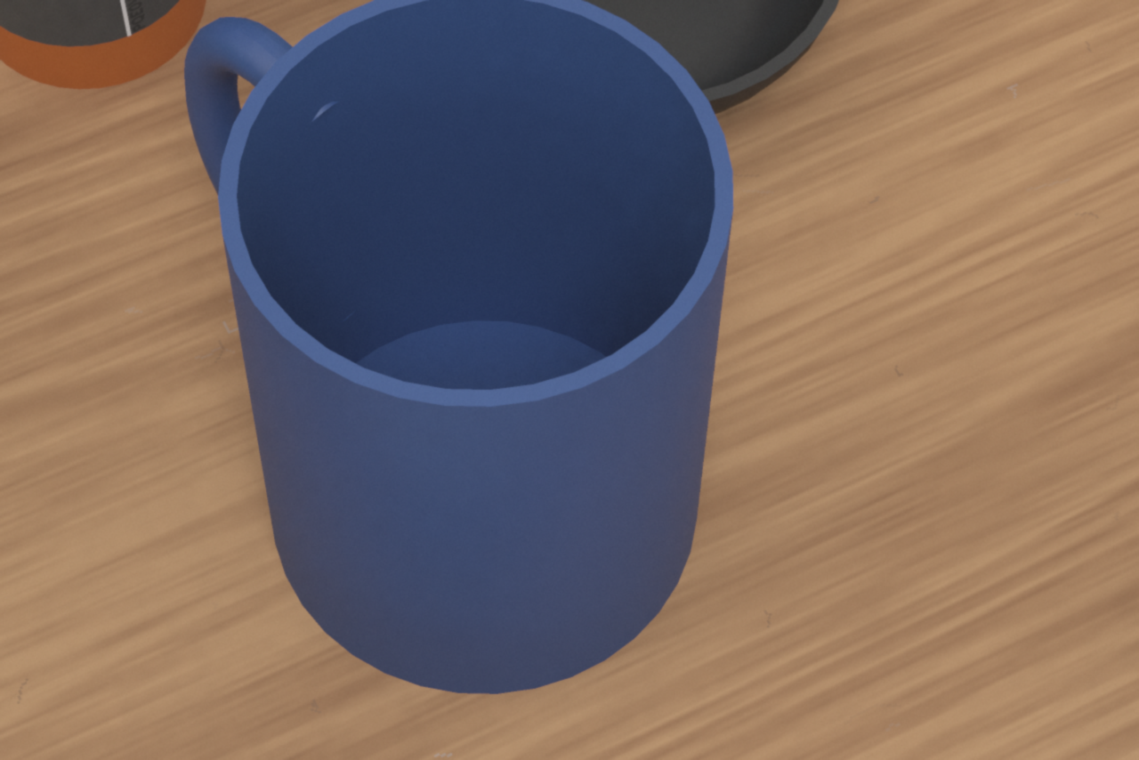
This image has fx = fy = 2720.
Input: What's the range from the camera to the mug @ (472, 271), in mm? Just the number.
Output: 537
Input: For this image, determine the depth of the point at (548, 684). Use mm. Just the number.
Output: 516
Input: How much is the distance from the point at (468, 268) to the point at (548, 684), in mm? Just the number.
Output: 84
Input: For this image, determine the depth of the point at (555, 190). Use mm. Just the number.
Output: 508
